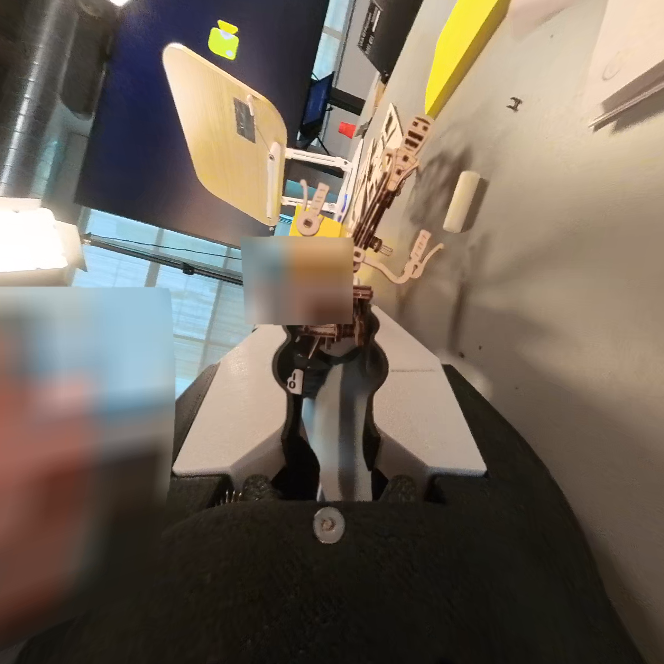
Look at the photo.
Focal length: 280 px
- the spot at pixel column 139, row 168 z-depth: 1.420 metres
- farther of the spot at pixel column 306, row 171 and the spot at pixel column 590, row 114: The spot at pixel column 306, row 171
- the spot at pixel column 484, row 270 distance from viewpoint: 0.120 metres
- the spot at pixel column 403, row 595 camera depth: 0.042 metres
